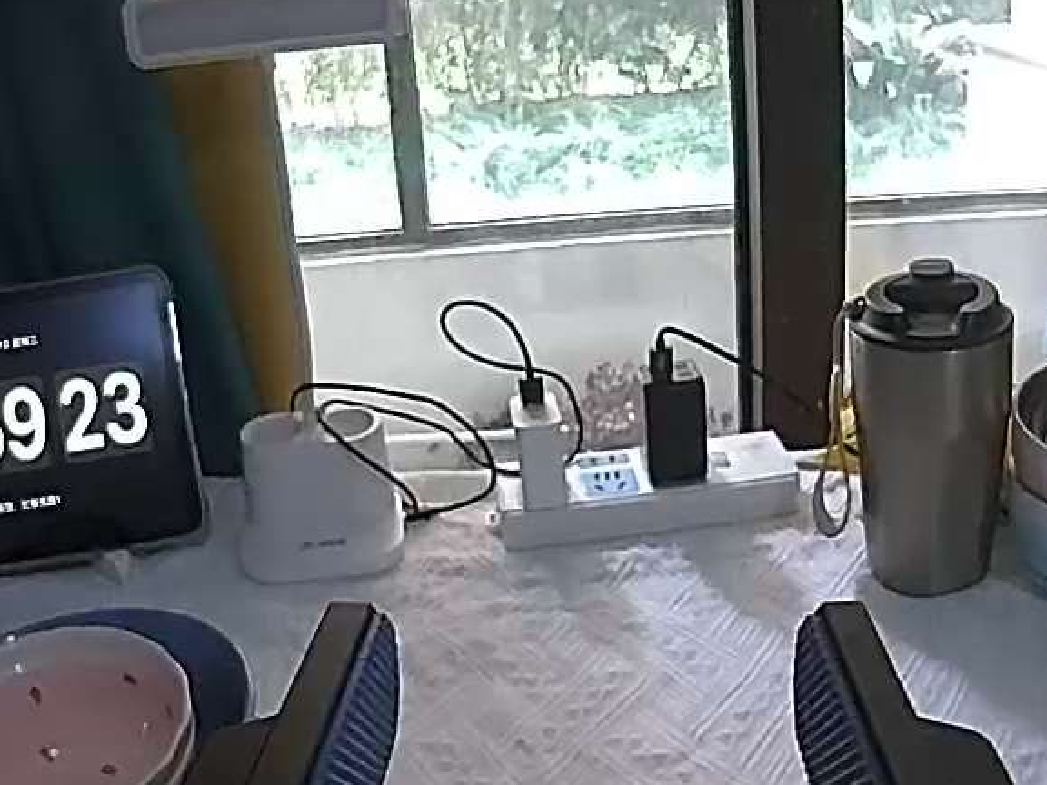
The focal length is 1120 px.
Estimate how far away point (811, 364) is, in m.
0.834
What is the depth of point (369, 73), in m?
2.153
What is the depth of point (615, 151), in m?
2.254
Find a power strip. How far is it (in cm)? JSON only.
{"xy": [755, 478], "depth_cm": 68.3}
